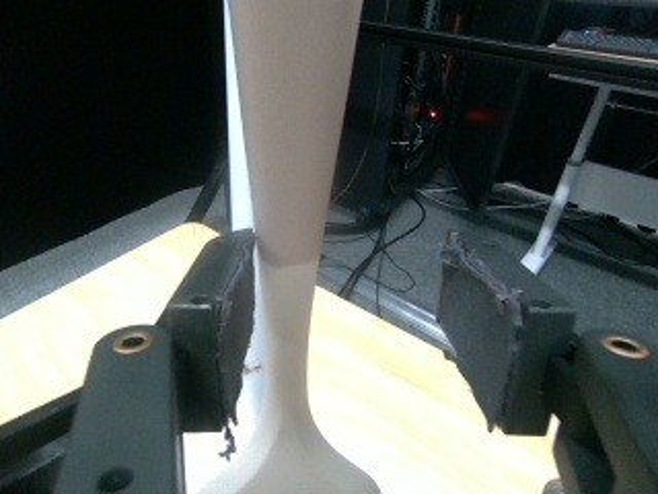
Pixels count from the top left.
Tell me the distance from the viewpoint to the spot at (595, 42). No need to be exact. 112 centimeters
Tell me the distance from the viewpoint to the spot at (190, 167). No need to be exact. 174 centimeters
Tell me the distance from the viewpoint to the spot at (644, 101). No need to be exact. 132 centimeters
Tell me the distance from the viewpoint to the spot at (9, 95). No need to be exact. 116 centimeters
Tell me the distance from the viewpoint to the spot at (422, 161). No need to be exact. 204 centimeters
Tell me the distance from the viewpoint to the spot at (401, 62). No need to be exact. 152 centimeters
